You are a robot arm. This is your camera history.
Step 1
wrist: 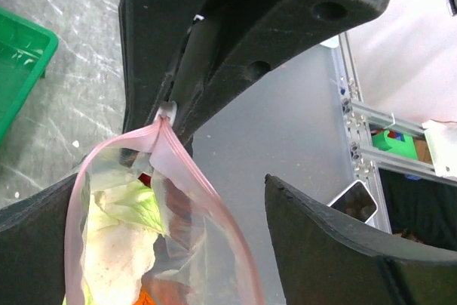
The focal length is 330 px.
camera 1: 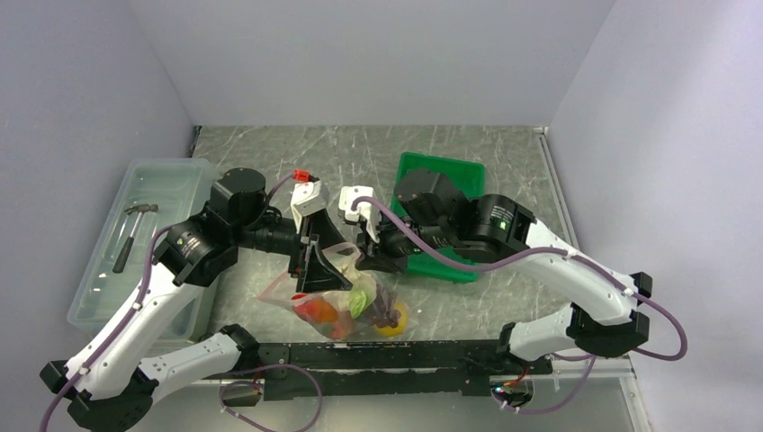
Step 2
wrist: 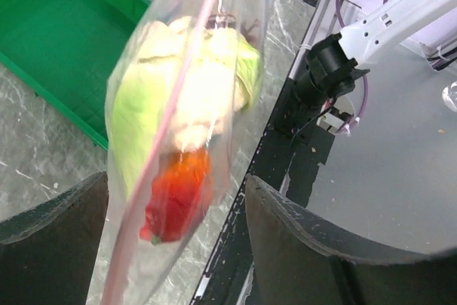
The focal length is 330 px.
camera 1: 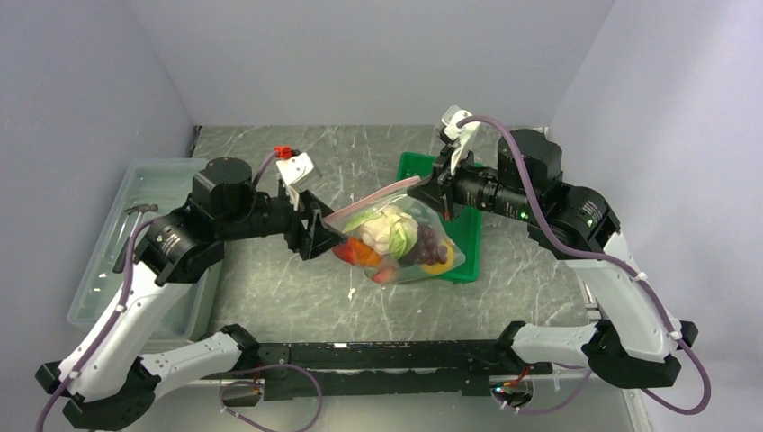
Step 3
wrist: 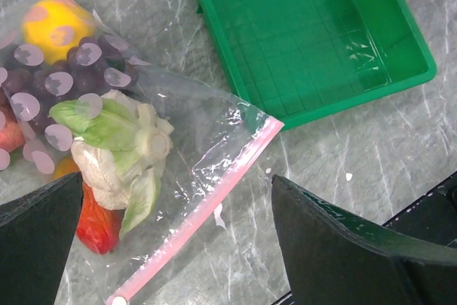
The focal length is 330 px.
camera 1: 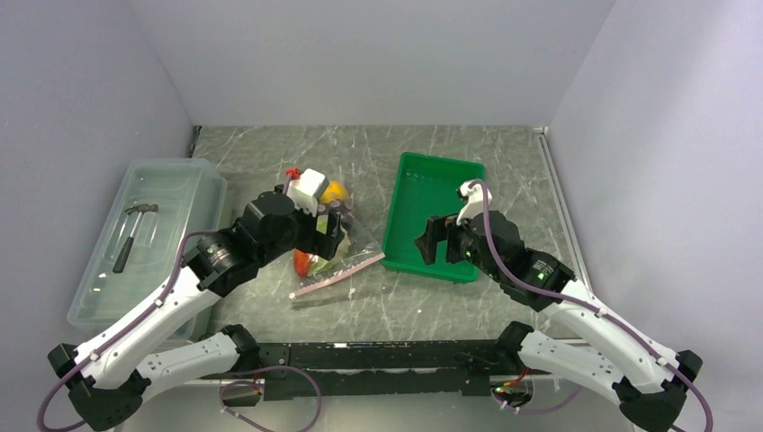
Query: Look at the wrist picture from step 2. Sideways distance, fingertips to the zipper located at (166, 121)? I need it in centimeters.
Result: left by 0.8cm
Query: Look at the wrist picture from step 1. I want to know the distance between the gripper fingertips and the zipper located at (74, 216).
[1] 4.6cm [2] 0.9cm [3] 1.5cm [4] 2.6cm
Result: [1] 4.6cm
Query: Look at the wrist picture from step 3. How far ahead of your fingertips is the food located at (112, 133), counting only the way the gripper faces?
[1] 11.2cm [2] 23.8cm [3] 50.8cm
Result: [1] 11.2cm
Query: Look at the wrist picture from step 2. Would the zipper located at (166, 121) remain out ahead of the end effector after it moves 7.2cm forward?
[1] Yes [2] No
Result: [2] No
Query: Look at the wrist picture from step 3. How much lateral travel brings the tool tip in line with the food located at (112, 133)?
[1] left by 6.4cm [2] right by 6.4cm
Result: [1] left by 6.4cm
